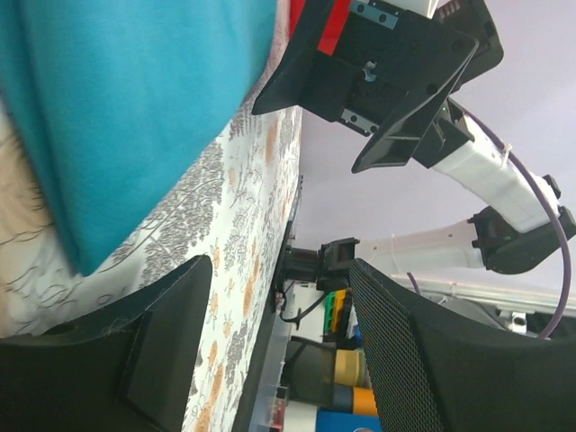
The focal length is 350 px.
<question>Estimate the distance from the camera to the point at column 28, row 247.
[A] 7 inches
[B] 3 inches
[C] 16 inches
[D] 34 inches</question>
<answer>B</answer>
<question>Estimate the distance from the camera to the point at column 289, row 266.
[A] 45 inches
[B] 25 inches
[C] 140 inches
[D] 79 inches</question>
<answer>B</answer>
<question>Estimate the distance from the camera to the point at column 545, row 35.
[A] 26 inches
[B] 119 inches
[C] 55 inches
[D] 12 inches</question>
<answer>A</answer>
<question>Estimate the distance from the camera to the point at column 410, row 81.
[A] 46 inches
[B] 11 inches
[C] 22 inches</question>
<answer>B</answer>
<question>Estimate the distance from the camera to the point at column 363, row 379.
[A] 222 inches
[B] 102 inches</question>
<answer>B</answer>
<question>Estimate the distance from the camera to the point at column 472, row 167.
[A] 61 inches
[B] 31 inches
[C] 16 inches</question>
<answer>C</answer>
